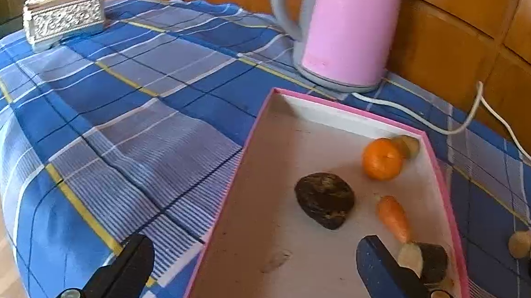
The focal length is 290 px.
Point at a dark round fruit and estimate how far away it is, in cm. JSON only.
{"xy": [324, 198], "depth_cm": 20.5}
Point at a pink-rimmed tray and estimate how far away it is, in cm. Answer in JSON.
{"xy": [233, 194], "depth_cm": 20.6}
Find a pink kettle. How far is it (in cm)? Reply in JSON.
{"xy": [349, 11], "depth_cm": 31.9}
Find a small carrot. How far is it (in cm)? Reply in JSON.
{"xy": [393, 216], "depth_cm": 21.1}
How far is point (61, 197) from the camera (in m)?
0.20
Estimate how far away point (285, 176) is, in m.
0.25
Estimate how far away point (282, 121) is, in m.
0.31
